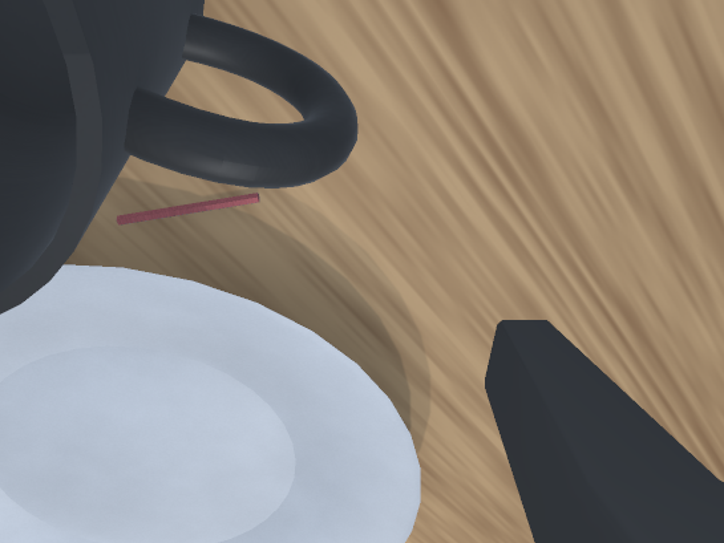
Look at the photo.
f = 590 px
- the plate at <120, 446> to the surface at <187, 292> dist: 10.0 centimetres
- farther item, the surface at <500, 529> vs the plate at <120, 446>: the surface at <500, 529>
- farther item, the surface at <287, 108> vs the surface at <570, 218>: the surface at <570, 218>
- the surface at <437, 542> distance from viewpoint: 28.7 centimetres
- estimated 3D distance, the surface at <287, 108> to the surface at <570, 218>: 9.3 centimetres
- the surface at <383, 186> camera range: 17.7 centimetres
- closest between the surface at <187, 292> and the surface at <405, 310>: the surface at <187, 292>
